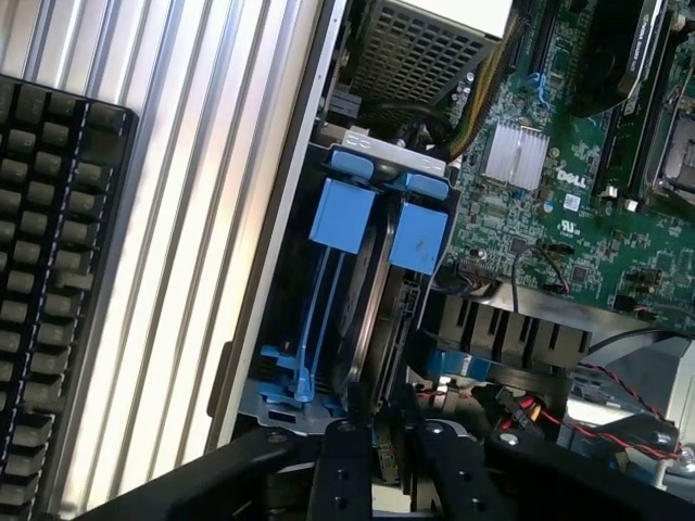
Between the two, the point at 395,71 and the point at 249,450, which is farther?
the point at 395,71

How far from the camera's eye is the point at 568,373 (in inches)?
10.24

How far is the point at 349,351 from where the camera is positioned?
0.192 m

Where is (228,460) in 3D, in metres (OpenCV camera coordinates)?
(-0.025, 0.042, 0.091)

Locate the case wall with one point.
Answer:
(276,271)

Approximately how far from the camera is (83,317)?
292mm

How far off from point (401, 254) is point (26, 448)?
0.937ft

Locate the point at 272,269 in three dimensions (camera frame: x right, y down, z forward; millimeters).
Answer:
(-27, 2, 157)

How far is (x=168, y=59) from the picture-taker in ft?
1.024

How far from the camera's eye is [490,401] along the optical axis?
0.776 ft

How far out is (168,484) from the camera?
82 millimetres

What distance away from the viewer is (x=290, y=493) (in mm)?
96

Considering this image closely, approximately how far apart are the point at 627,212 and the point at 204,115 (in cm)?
34.4

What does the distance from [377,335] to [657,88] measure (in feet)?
1.079

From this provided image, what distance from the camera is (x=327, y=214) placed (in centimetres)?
17.2

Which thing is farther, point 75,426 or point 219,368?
point 75,426

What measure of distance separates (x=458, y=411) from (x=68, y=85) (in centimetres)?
34.2

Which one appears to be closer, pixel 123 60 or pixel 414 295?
pixel 414 295
